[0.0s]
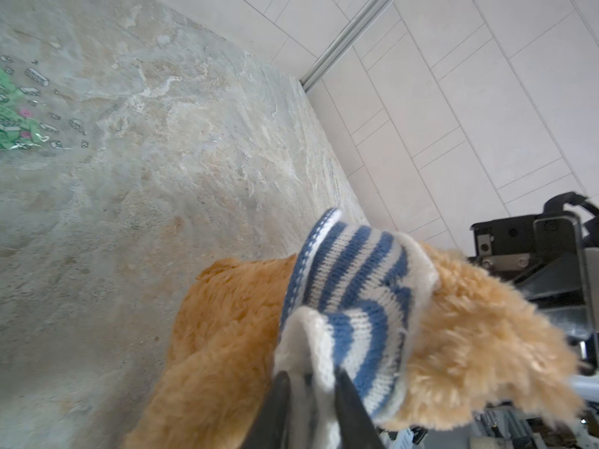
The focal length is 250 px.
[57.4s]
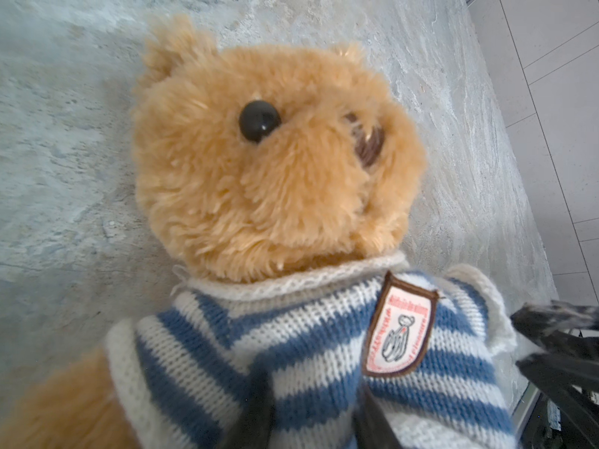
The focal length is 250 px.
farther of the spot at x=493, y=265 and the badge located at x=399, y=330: The spot at x=493, y=265.
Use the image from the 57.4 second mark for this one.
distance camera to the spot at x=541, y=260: 472 mm.
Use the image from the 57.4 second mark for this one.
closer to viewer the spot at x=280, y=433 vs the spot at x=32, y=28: The spot at x=280, y=433.
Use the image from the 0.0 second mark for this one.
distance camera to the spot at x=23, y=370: 174 mm.
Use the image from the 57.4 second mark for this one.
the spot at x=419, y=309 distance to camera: 85 mm.
